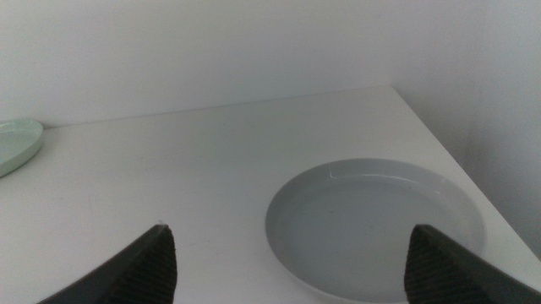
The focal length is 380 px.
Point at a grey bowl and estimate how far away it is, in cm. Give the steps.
Position in the image: (377, 224)
Endpoints: (265, 230), (485, 230)
Apparent span = 485 - 265 = 220 px
Real span ≈ 18.8 cm
Depth = focal length * real span / apparent span = 380 * 18.8 / 220 = 32.5 cm
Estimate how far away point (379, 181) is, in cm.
41.2
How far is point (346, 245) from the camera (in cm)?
34.0
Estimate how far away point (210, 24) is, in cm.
56.4
